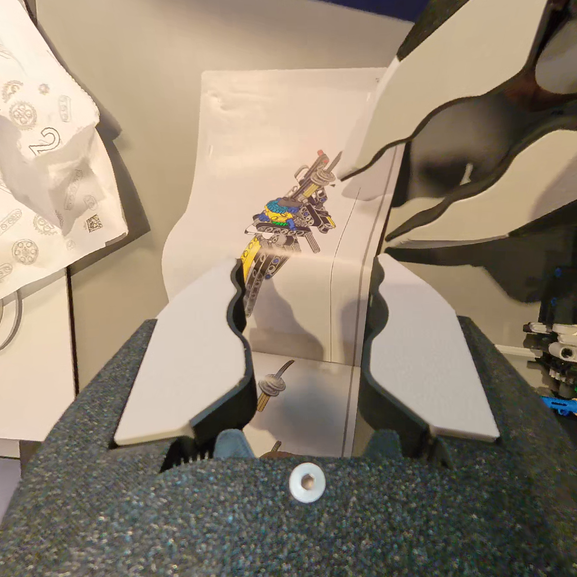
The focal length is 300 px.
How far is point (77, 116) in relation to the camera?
0.691 feet

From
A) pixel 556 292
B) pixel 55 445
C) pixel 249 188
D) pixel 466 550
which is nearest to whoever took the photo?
pixel 466 550

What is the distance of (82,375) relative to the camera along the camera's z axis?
0.821 feet

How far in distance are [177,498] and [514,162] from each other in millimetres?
137

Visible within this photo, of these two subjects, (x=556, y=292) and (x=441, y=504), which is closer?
(x=441, y=504)

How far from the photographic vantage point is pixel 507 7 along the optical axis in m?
0.08

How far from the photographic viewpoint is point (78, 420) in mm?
68

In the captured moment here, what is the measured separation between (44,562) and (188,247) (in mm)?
159

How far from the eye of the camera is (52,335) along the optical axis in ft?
0.82

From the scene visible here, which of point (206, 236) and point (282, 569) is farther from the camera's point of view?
point (206, 236)

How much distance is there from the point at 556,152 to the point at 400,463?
4.43 inches

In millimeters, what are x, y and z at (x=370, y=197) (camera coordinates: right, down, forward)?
(47, -52, 163)

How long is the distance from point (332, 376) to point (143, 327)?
0.366 ft

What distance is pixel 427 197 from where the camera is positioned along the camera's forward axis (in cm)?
17.6

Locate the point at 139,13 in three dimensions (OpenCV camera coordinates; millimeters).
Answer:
(-104, -196, 213)

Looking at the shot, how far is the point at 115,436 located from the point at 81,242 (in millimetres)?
211

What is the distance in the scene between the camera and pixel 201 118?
0.21 meters

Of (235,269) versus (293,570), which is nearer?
(293,570)

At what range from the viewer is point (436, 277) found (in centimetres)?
17.9

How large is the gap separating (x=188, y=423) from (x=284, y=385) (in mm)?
113

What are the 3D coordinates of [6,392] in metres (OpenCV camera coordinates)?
(-0.229, 0.084, 0.265)

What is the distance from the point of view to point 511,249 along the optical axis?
166 millimetres

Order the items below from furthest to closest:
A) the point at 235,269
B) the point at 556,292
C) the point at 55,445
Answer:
1. the point at 556,292
2. the point at 235,269
3. the point at 55,445
